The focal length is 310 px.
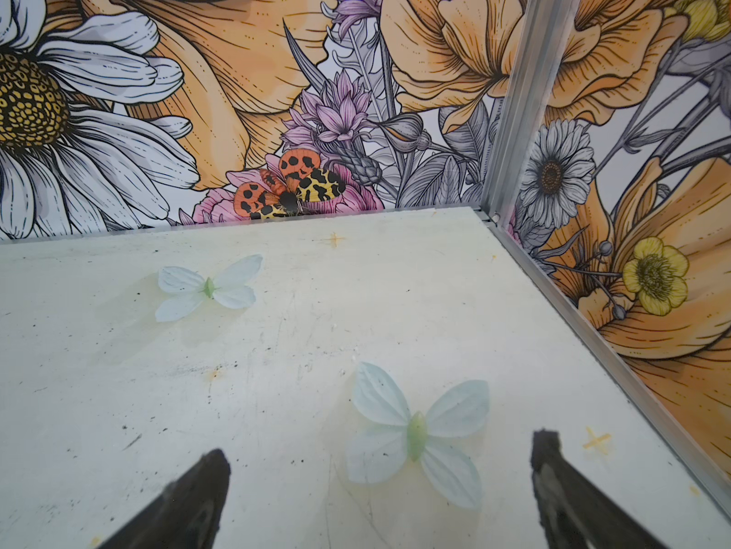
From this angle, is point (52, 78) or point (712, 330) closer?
point (712, 330)

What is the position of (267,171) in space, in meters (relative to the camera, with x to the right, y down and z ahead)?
(-0.126, -0.125, 0.416)

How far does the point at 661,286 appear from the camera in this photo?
25.3 centimetres

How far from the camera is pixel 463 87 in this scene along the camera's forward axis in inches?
15.30

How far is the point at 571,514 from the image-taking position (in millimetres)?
68

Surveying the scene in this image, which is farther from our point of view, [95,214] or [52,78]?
[95,214]

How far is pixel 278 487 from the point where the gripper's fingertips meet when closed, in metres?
0.126

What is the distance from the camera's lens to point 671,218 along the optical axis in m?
0.241

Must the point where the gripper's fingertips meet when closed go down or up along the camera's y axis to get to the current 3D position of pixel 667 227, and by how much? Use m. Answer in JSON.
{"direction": "up", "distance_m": 0.091}

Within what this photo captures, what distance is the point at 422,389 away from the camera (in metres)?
0.229

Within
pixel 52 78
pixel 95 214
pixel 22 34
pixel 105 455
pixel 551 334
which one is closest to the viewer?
pixel 105 455

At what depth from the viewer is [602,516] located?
0.060m

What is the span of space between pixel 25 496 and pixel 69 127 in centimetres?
34.1

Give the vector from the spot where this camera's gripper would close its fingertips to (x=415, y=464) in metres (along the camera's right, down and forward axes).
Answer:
(0.028, 0.059, 0.098)

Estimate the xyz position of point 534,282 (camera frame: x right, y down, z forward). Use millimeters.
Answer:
(180, 9, 316)

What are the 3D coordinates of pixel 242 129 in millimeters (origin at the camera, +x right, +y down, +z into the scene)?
(-146, -160, 382)

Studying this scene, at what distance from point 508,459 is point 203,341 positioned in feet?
0.823

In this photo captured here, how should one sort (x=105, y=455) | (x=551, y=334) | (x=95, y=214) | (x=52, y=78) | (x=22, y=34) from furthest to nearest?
(x=95, y=214)
(x=52, y=78)
(x=22, y=34)
(x=551, y=334)
(x=105, y=455)

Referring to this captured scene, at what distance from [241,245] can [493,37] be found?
372mm

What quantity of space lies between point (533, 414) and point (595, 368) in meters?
0.075

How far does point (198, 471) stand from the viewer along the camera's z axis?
81 millimetres

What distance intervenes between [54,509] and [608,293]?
46.4cm

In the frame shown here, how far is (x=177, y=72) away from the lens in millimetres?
342

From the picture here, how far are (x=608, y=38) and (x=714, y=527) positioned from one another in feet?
1.204

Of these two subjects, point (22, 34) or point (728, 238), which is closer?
point (728, 238)

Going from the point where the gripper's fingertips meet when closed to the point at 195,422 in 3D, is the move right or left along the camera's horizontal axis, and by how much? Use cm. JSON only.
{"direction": "left", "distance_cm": 12.1}

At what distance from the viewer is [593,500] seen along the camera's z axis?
64 millimetres
